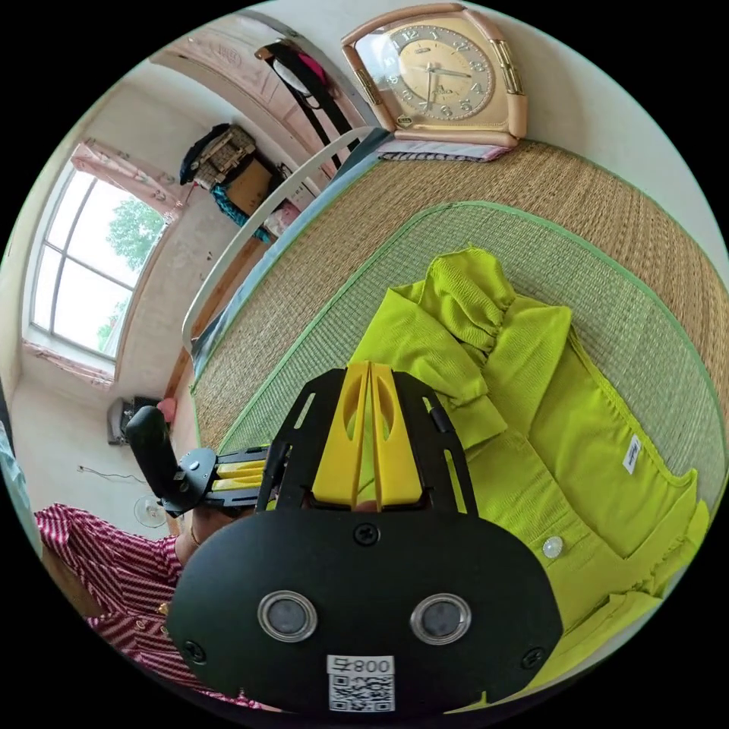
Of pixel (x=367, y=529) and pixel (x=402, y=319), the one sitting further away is pixel (x=402, y=319).
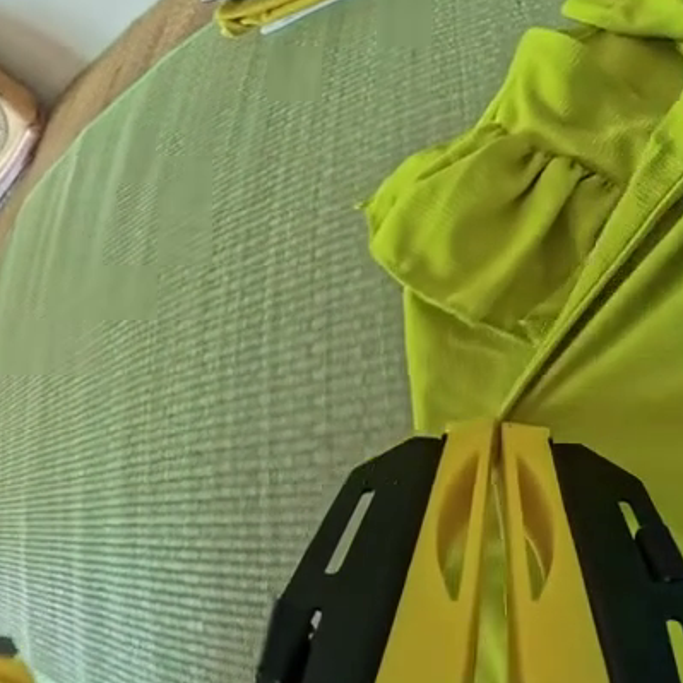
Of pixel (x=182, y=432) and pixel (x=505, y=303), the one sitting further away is pixel (x=182, y=432).
